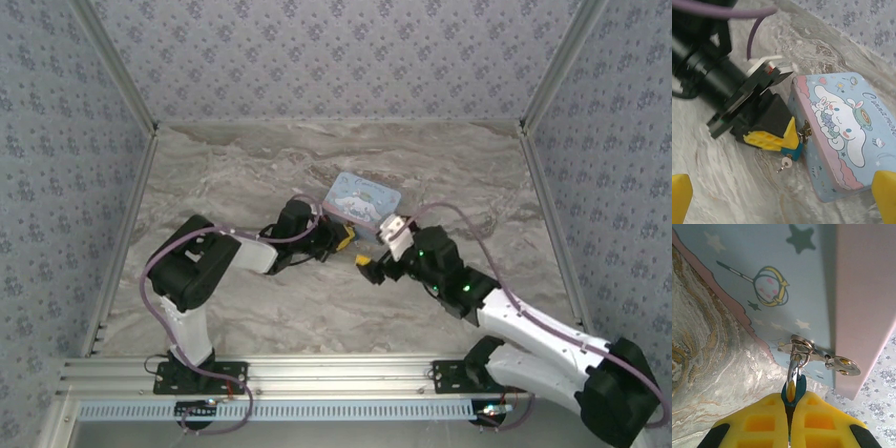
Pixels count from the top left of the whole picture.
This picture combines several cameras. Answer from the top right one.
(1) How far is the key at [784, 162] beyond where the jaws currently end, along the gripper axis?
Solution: It's 4.6 in.
